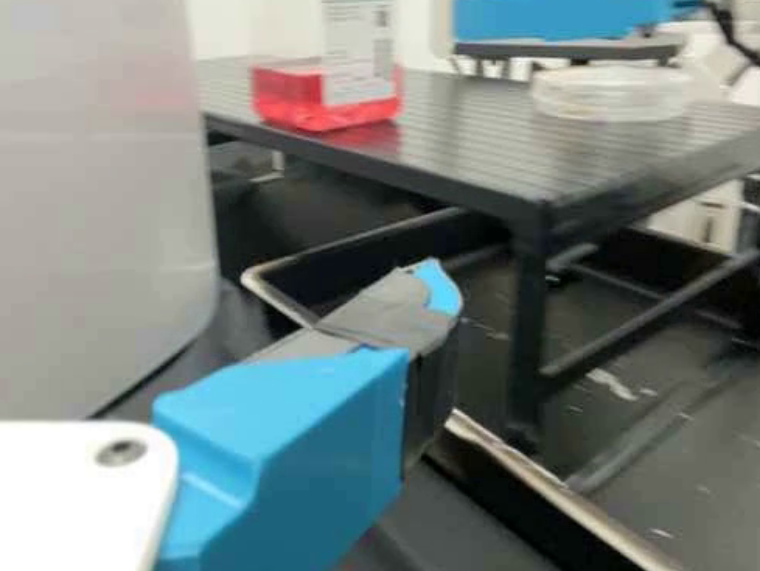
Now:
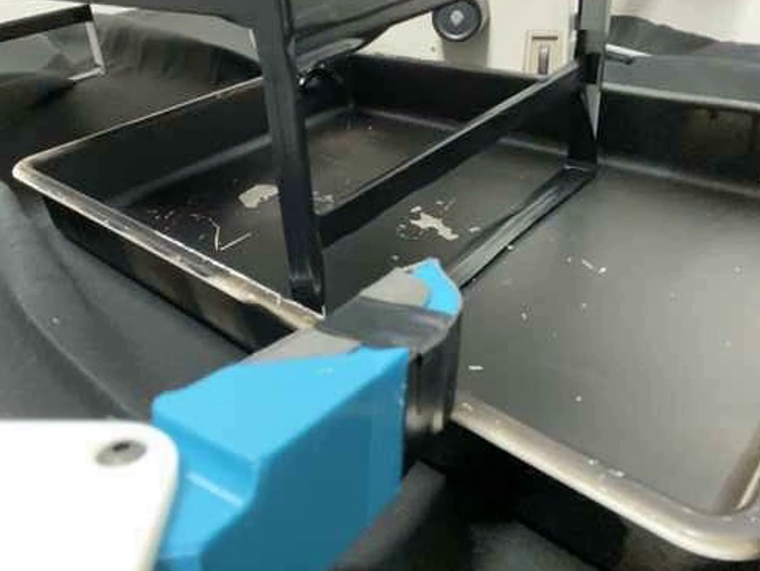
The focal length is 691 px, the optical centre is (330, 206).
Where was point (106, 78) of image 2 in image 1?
[284, 183]
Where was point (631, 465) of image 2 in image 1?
out of view
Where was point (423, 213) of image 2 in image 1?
[595, 366]
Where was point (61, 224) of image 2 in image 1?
[273, 328]
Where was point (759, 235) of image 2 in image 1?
out of view
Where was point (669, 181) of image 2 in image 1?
out of view
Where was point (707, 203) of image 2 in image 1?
out of view
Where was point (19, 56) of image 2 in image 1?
[214, 158]
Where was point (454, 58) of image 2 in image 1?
hidden
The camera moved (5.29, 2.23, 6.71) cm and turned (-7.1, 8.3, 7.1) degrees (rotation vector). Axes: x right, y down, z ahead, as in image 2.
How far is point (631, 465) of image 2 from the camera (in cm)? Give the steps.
Match in image 1: out of view, so can't triangulate
Depth by eye ~ 22.5 cm
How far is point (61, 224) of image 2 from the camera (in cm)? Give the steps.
Match in image 1: (273, 328)
Lens distortion: small
Corrected for the turn = (273, 328) rotated by (7.1, -8.3, -7.1) degrees = (183, 255)
Shift in x = 183 - 61 = 122 px
Pixels from centre = 183 - 330 = -147 px
Depth = (focal length * move right - pixels from centre * move ahead) / shift = (691 * 5.29 - (-147) * 6.71) / 122 = (3655.39 - (-986.37)) / 122 = 4641.76 / 122 = 38.0 cm
